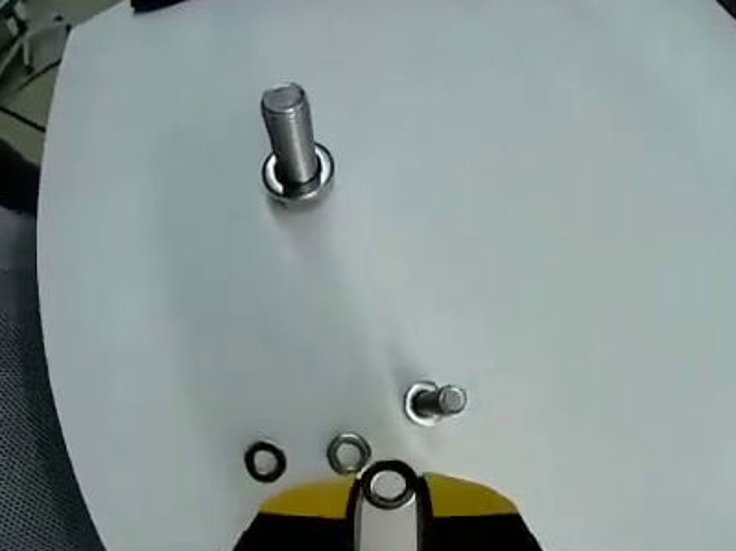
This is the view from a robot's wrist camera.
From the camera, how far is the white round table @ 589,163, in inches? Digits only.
8.6
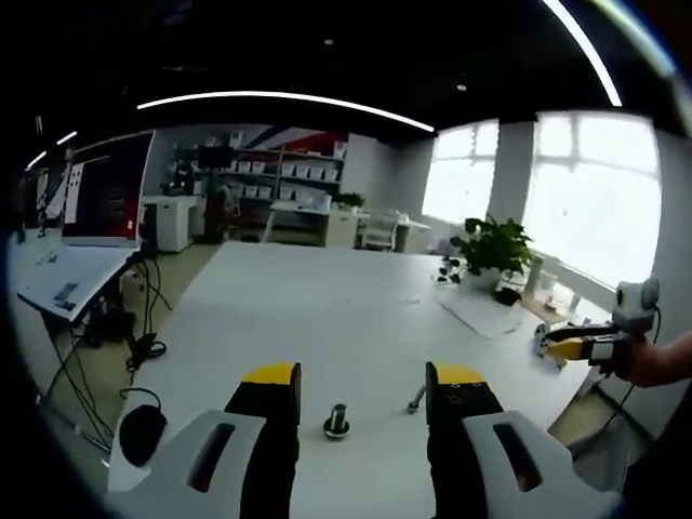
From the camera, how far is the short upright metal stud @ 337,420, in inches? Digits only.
9.6
